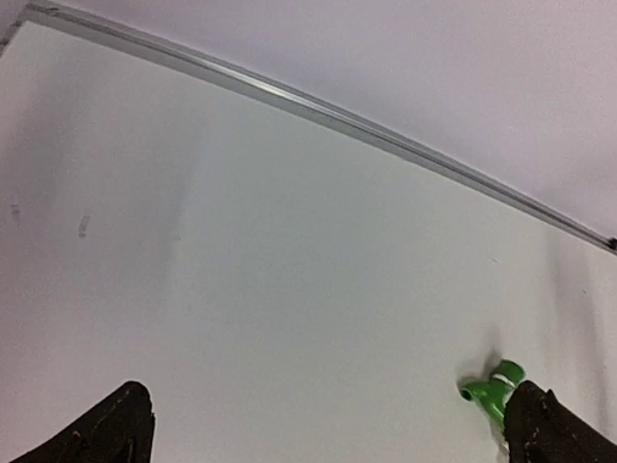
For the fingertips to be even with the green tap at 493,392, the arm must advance 218 mm.
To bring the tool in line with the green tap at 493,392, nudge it right.
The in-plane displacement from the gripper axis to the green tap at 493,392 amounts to 184 mm to the right and 295 mm down.
